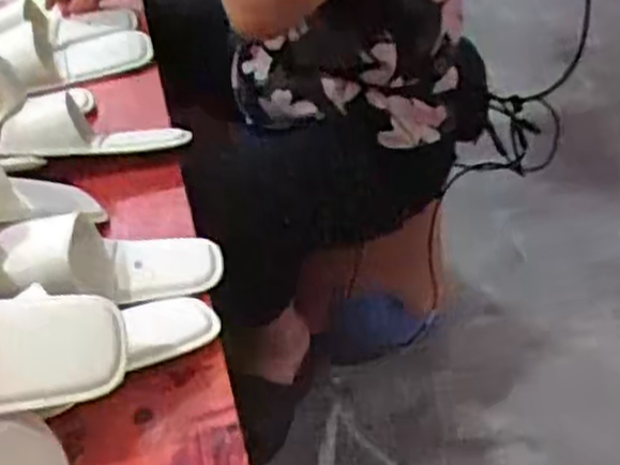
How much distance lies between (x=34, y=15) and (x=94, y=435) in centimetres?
63.6

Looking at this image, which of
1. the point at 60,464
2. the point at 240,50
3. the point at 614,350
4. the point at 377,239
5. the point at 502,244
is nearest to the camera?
the point at 60,464

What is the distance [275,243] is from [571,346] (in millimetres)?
481

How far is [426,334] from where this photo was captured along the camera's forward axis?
1180mm

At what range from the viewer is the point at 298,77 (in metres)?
0.94

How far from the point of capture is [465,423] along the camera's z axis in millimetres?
1106

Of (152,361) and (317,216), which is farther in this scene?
(317,216)

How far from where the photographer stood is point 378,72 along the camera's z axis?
881mm

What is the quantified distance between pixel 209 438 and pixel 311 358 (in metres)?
0.60

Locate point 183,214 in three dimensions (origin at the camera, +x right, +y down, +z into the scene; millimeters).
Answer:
(-120, -17, 779)

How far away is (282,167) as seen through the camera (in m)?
0.98

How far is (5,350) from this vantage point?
1.758 feet

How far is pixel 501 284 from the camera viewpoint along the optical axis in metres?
1.32

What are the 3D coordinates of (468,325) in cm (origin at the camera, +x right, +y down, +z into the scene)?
(23.1, 13.5, 121.0)

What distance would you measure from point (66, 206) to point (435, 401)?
0.66 m

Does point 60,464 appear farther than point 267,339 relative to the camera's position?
No

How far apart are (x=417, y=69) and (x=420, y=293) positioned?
0.32m

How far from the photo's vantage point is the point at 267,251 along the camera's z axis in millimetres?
1074

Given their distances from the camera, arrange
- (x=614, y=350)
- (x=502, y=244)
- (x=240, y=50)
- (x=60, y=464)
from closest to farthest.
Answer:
(x=60, y=464)
(x=240, y=50)
(x=614, y=350)
(x=502, y=244)

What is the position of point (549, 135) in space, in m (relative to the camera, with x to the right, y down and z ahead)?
(0.293, -0.118, 1.014)

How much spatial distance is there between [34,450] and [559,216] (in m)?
1.04

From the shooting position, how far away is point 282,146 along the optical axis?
961 millimetres

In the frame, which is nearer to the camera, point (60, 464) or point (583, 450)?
point (60, 464)
